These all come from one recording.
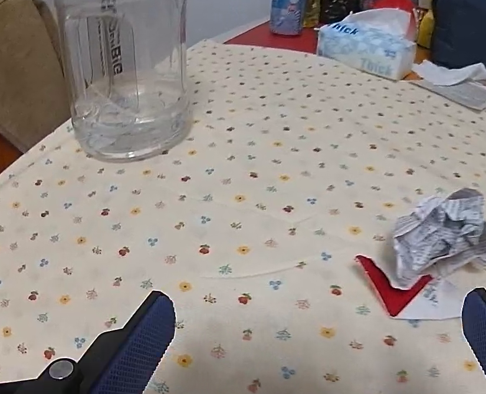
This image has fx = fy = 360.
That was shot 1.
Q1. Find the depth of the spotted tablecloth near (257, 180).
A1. About 296 mm

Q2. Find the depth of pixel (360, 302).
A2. About 207 mm

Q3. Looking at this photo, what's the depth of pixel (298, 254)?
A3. About 237 mm

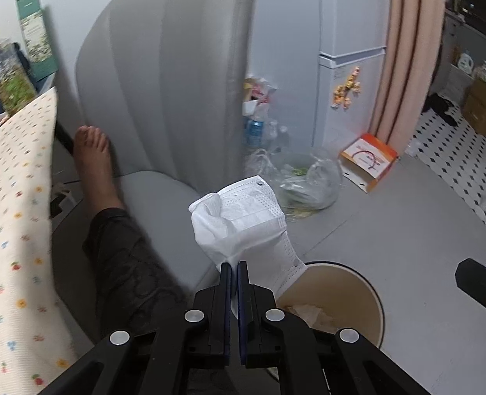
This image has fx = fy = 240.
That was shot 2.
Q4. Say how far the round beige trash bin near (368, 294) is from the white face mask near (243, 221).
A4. About 367 mm

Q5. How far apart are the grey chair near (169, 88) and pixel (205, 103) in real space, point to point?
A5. About 166 mm

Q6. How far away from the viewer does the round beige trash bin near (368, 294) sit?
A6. About 381 mm

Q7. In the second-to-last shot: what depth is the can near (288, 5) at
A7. About 597 mm

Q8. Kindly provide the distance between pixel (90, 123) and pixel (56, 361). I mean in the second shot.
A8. About 547 mm

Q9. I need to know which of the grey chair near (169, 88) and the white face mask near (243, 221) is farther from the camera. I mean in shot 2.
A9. The grey chair

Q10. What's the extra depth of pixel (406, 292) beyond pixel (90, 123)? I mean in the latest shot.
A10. About 240 mm

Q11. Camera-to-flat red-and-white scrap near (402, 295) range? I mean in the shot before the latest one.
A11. About 201 mm

